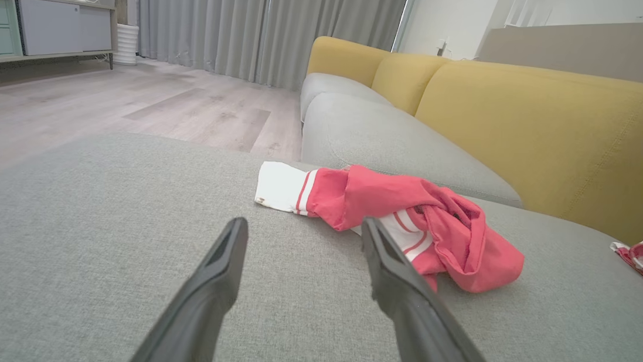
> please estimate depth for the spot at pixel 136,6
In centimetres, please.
321.2 centimetres.
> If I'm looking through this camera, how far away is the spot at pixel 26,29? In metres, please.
1.548 metres.
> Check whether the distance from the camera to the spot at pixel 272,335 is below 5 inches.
No.
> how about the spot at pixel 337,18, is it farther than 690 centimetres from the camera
No.
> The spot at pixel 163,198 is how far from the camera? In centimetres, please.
29.3 centimetres.
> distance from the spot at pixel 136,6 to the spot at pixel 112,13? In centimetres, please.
113.0 centimetres.
